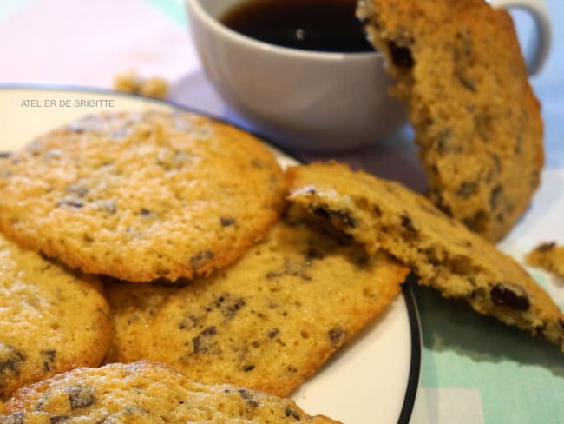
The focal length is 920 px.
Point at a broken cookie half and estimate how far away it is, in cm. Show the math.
Pixel: (427, 243)
Opposite edges: (291, 168), (562, 324)
Size in the image = sqrt((562 - 291)^2 + (324 - 168)^2) = 313 px
Real size ≈ 7.7 cm
Distance = focal length * real size / size in the image = 920 * 7.7 / 313 = 22.6 cm
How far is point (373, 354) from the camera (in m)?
0.219
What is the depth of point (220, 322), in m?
0.216
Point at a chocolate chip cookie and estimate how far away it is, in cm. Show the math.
Pixel: (258, 310)
Opposite edges: (112, 347), (403, 276)
Size in the image = sqrt((403 - 112)^2 + (347 - 276)^2) = 300 px
Real size ≈ 7.1 cm
Distance = focal length * real size / size in the image = 920 * 7.1 / 300 = 21.8 cm
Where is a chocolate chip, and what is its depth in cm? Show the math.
Pixel: (335, 215)
Opposite edges: (312, 208), (356, 223)
Size in the image = sqrt((356 - 312)^2 + (223 - 208)^2) = 46 px
Real size ≈ 1.1 cm
Distance = focal length * real size / size in the image = 920 * 1.1 / 46 = 22.0 cm
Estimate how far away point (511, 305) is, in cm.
22.2
